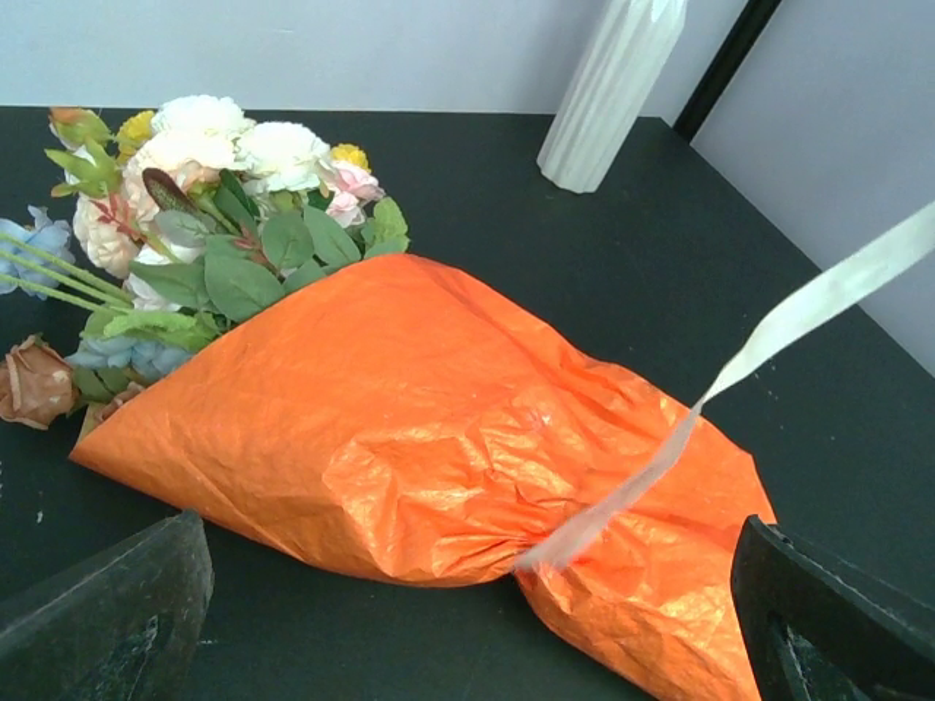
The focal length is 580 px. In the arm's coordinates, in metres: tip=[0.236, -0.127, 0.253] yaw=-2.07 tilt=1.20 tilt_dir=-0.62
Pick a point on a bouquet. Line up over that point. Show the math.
Bouquet: at (339, 395)
Spot straight below the gripper: below the picture
Offset right in the picture: about -0.027 m
Offset up in the picture: about 0.144 m
Picture right, in the arm's axes = (cos(yaw), sin(yaw)) = (cos(-2.07), sin(-2.07)) = (-0.479, -0.878)
Picture up, in the arm's axes = (-sin(yaw), cos(yaw)) = (0.878, -0.479)
Move = offset right * picture right + offset up * picture up = -0.027 * (-0.479, -0.878) + 0.144 * (0.878, -0.479) = (0.139, -0.045) m
New position = tip + move = (0.236, -0.127) + (0.139, -0.045) = (0.375, -0.172) m
Length of the move = sqrt(0.139^2 + (-0.045)^2) = 0.146 m
Lined up already (within 0.02 m)? 0.146 >= 0.02, so no
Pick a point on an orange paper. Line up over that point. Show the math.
Orange paper: at (395, 427)
Spot straight below the gripper: below the picture
Offset right in the picture: about 0.003 m
Offset up in the picture: about 0.132 m
Picture right, in the arm's axes = (cos(yaw), sin(yaw)) = (cos(-2.07), sin(-2.07)) = (-0.479, -0.878)
Picture up, in the arm's axes = (-sin(yaw), cos(yaw)) = (0.878, -0.479)
Move = offset right * picture right + offset up * picture up = 0.003 * (-0.479, -0.878) + 0.132 * (0.878, -0.479) = (0.114, -0.066) m
New position = tip + move = (0.236, -0.127) + (0.114, -0.066) = (0.350, -0.193) m
Length of the move = sqrt(0.114^2 + (-0.066)^2) = 0.132 m
Lined up already (within 0.02 m)? 0.132 >= 0.02, so no
